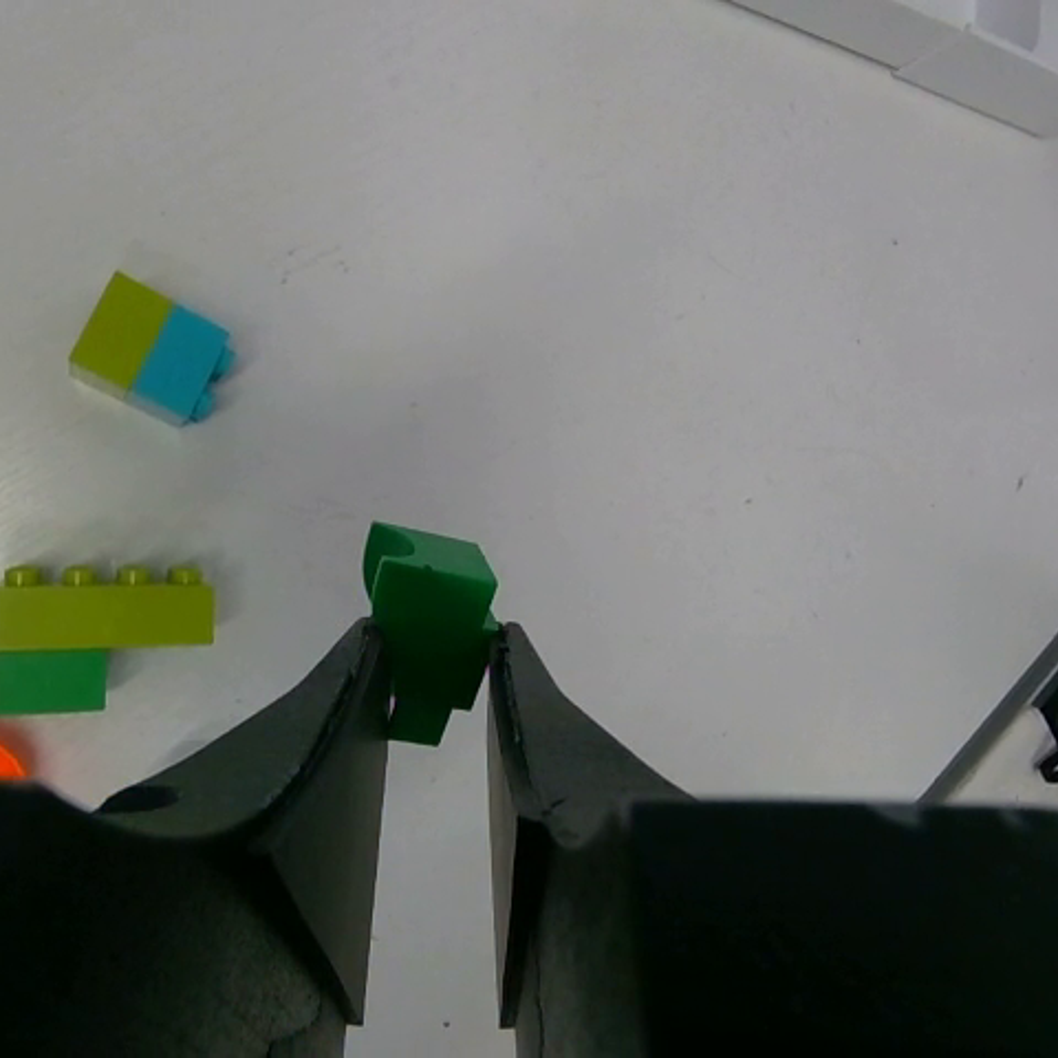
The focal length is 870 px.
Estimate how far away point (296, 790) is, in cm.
7.8
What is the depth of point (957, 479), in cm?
45.7
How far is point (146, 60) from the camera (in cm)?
29.1
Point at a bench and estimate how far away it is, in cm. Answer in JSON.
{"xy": [697, 331], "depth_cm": 38.6}
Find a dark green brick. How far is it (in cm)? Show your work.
Position in the image: (428, 602)
Endpoints: (384, 634), (494, 634)
Span in pixels = 494 − 384 = 110 px
Physical span ≈ 1.7 cm
Distance = focal length × physical span / span in pixels = 870 × 1.7 / 110 = 13.4 cm
